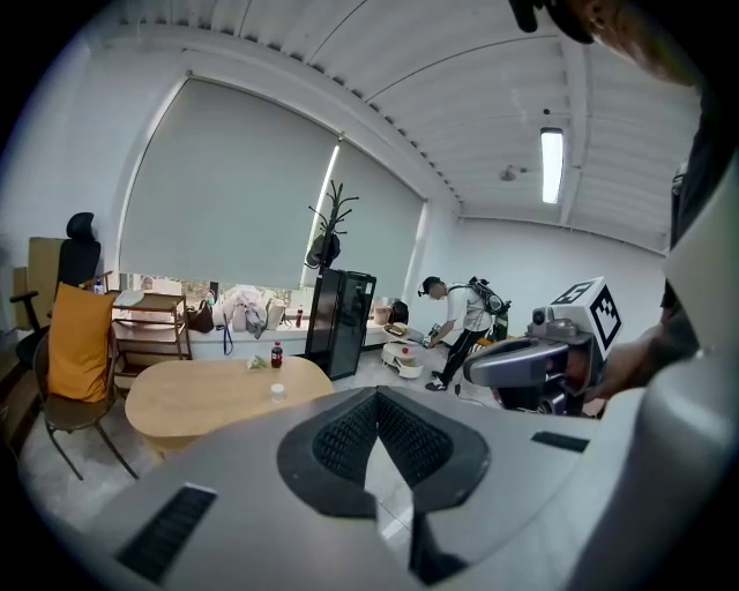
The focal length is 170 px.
Estimate the camera's range to the bottle seen at (277, 353). Give it in centimeters.
Answer: 87
Along the optical axis, what's the offset from the cup seen at (277, 393) to pixel (338, 263) in centimeters?
Answer: 128
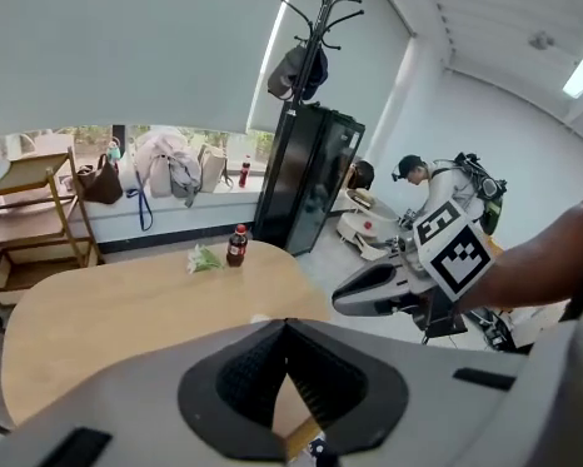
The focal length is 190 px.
Estimate the camera's range to pixel (174, 102). Give it in centimeters.
Answer: 82
Along the optical axis, what's the offset from pixel (414, 274) to pixel (125, 247) in centimeters?
Answer: 76
